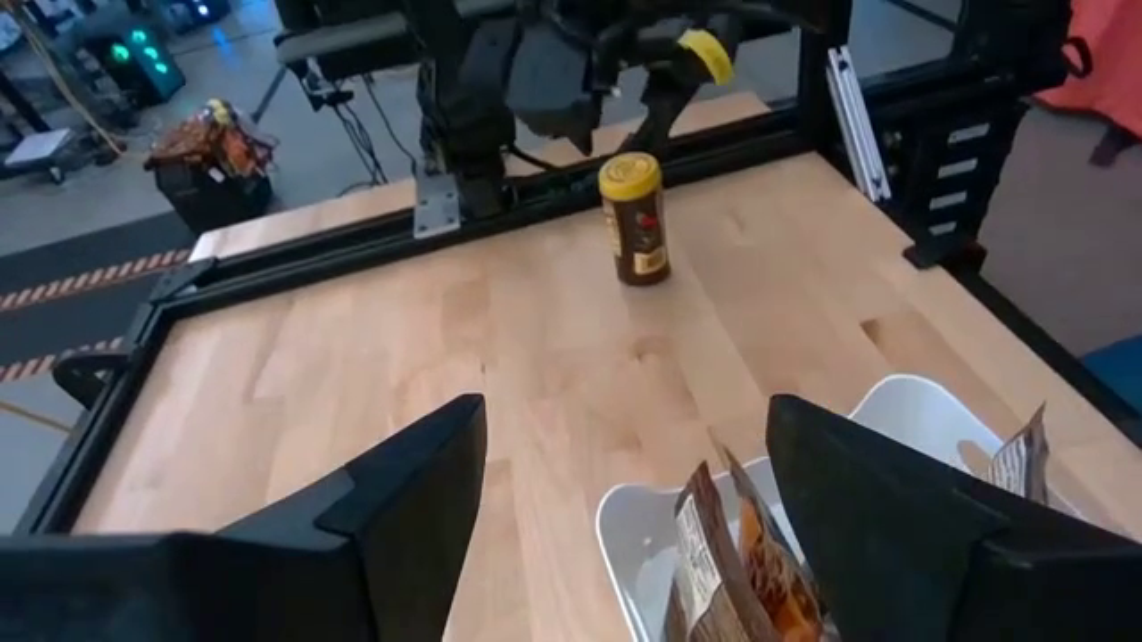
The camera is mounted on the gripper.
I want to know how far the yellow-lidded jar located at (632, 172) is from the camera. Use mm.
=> 453 millimeters or so.
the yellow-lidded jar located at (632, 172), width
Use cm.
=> Somewhere near 4.5 centimeters.
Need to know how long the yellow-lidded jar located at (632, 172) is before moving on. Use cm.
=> around 11.1 centimeters
